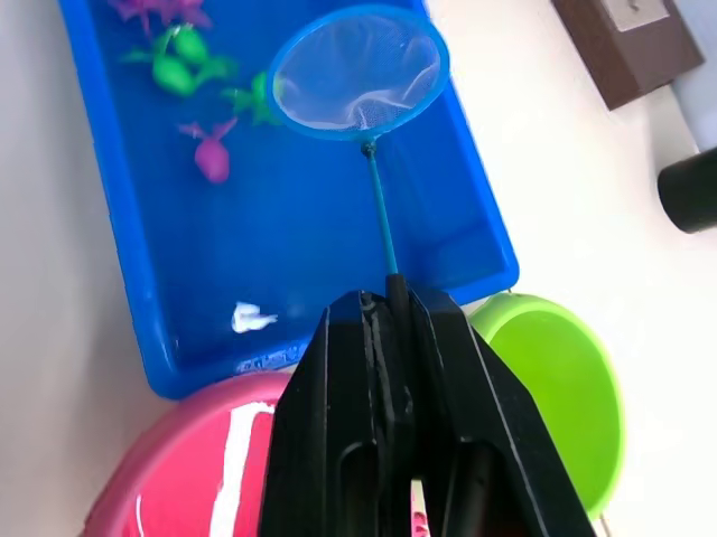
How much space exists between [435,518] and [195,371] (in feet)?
0.44

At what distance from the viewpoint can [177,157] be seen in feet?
0.76

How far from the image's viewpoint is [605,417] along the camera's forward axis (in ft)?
0.79

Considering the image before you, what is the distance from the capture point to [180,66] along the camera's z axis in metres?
0.23

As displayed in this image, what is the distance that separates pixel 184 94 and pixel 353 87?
107 mm

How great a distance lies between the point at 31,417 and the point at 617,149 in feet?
1.66

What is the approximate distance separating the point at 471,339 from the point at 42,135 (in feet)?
0.77

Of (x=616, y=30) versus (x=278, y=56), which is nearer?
(x=278, y=56)

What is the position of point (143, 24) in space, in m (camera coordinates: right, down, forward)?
(-0.117, -0.132, 0.237)

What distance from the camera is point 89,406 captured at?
0.19m

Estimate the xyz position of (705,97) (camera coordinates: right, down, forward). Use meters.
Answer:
(0.401, -0.193, 0.499)

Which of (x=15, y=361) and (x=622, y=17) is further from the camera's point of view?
(x=622, y=17)

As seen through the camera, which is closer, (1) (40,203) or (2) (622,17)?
(1) (40,203)

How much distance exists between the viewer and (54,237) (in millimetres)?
204

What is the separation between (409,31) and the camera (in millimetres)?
177

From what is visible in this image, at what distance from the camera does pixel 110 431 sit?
7.65 inches

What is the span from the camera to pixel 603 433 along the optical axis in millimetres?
240

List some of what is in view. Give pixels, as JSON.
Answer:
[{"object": "net", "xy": [360, 73]}]
